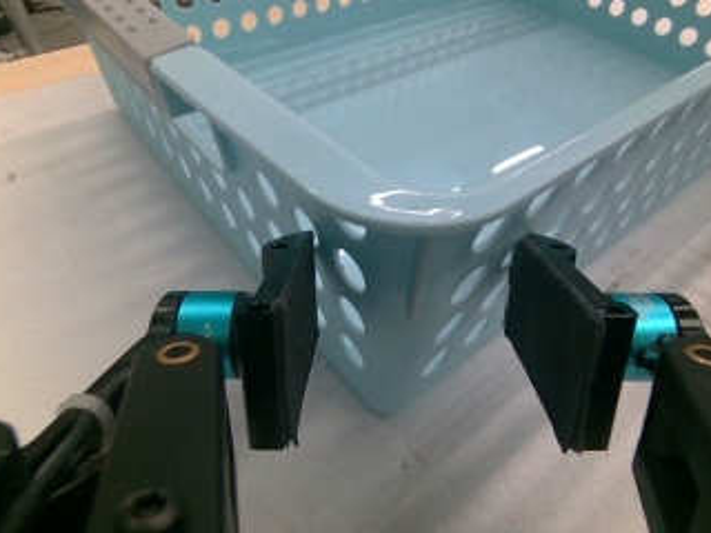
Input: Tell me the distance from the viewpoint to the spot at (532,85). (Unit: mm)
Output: ~253 mm
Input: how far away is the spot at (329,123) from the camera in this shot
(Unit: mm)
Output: ~223 mm
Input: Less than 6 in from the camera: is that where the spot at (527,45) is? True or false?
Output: false
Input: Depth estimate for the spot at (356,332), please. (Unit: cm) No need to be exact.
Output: ~10 cm
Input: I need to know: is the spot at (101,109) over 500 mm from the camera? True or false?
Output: false
